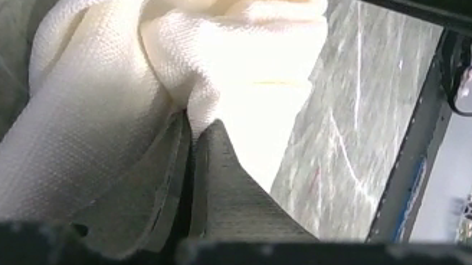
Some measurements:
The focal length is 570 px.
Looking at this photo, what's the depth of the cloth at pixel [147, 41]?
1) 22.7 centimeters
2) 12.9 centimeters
2
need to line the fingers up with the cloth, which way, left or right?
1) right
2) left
2
